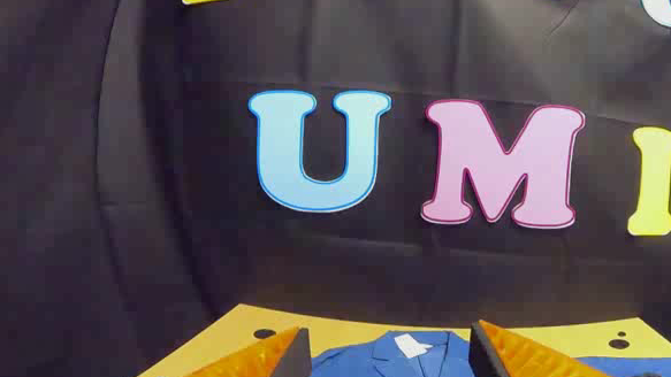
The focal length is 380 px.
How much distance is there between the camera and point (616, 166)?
2.178ft

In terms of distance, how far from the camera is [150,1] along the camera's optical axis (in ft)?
2.89

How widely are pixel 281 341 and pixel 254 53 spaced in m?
0.88

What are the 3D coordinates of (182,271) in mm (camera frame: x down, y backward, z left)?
(287, -1034, 473)

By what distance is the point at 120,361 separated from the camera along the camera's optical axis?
0.86 meters

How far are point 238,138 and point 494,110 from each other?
0.63 m

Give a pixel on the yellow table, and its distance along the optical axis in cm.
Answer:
(570, 339), 70.1 cm

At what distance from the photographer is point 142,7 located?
34.53 inches

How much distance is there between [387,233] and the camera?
87.4 cm

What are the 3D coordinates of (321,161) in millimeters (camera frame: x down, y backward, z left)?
(-73, -871, 34)

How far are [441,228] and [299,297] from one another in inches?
17.20

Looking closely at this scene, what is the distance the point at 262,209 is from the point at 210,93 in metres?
0.37

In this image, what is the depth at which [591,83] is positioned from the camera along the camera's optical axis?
0.67 metres

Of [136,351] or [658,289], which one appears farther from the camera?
[136,351]

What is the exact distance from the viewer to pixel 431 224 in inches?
33.20

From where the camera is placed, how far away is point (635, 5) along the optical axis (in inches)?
23.19
